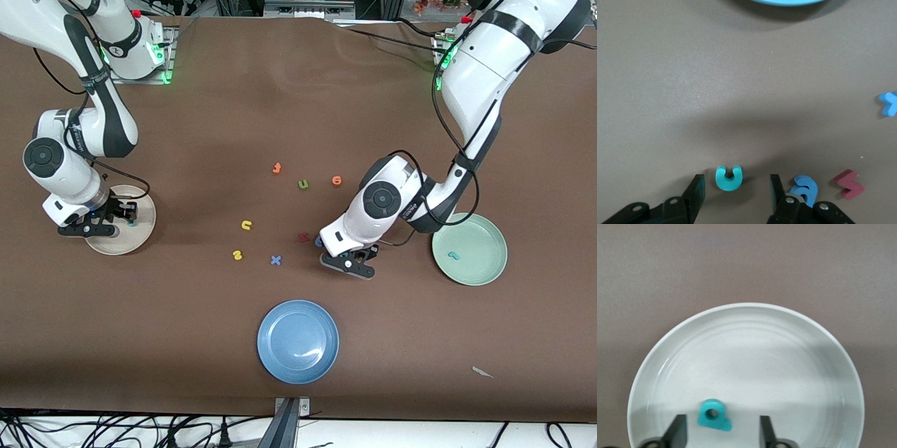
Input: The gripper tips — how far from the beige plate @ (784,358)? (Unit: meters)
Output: 0.079
